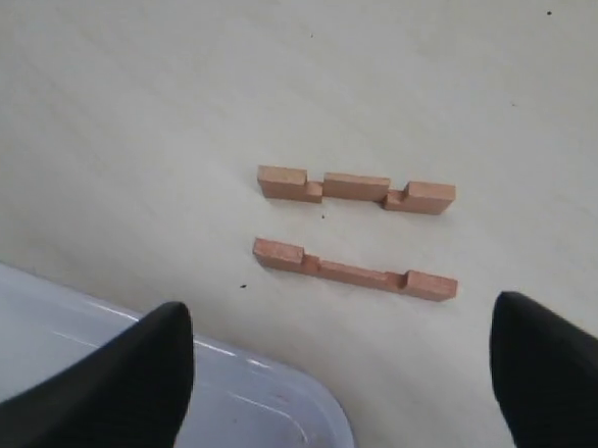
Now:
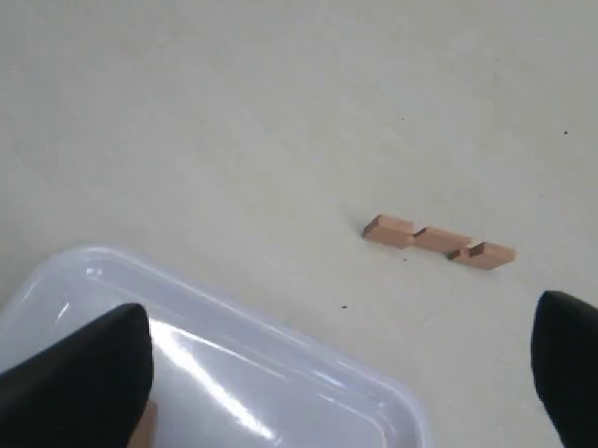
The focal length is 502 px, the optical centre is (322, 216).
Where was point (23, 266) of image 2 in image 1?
out of view
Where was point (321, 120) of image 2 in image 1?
[207, 54]
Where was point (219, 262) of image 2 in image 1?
[84, 249]
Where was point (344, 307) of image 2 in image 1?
[243, 286]
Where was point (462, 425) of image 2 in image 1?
[403, 418]
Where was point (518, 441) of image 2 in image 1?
[483, 434]
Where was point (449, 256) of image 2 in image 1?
[381, 204]
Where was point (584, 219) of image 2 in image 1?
[584, 126]
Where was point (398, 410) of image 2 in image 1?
[311, 408]
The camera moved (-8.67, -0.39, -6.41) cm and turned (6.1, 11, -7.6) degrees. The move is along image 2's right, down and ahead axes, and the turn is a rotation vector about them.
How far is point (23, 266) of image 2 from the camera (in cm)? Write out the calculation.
Same point in image 1: out of view, so can't triangulate
Depth by eye ≈ 22.4 cm
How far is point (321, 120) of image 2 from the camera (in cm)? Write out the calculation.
Same point in image 1: (207, 54)
Lens distortion: small
Corrected for the turn = (207, 54) rotated by (-6.1, -11, 7.6) degrees = (125, 83)
Shift in x = 125 - 321 = -196 px
Pixels from centre = 125 - 322 = -197 px
Depth = (focal length * move right - pixels from centre * move ahead) / shift = (502 * (-8.67) - (-197) * (-6.41)) / (-196) = (-4352.34 - 1262.77) / (-196) = -5615.11 / (-196) = 28.6 cm
